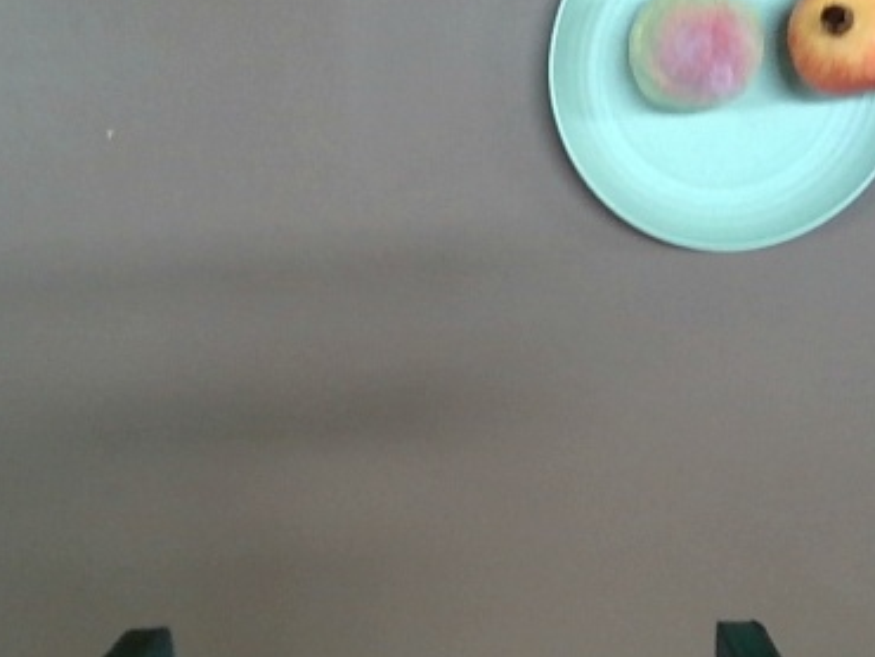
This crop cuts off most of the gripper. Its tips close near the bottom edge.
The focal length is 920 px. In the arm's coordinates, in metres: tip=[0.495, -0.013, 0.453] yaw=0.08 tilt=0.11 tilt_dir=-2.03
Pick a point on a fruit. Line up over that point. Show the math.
Fruit: at (861, 24)
Going straight down, the gripper lands at: (521, 253)
Offset right in the image ~ 0.190 m
Offset up in the image ~ 0.137 m
Image right, in the arm's axes = (cos(yaw), sin(yaw)) = (cos(0.08), sin(0.08)) = (0.997, 0.080)
Image up, in the arm's axes = (-sin(yaw), cos(yaw)) = (-0.080, 0.997)
Move = offset right * image right + offset up * image up = 0.190 * (0.997, 0.080) + 0.137 * (-0.080, 0.997) = (0.178, 0.152) m
Target = tip + move = (0.495, -0.013) + (0.178, 0.152) = (0.673, 0.139) m
Length of the move = sqrt(0.178**2 + 0.152**2) = 0.234 m
Lined up already (within 0.02 m)? 0.234 >= 0.02, so no
